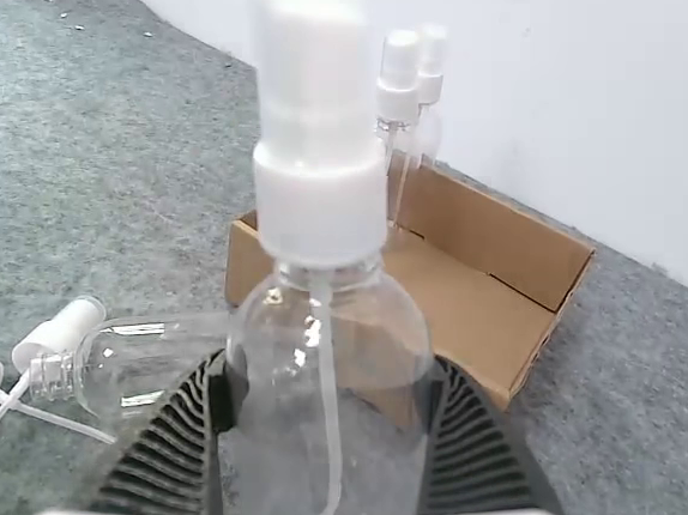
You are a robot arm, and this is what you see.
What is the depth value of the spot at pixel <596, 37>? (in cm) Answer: It's about 38.3 centimeters away.
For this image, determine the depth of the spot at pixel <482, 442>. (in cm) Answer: Its depth is about 9.5 centimeters.
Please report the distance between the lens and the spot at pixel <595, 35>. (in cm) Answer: 38.3 centimeters or so.
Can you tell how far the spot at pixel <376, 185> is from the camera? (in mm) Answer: I'd say 94 millimeters.
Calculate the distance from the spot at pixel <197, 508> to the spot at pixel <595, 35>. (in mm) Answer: roughly 411 millimeters
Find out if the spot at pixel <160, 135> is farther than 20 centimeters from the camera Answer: yes
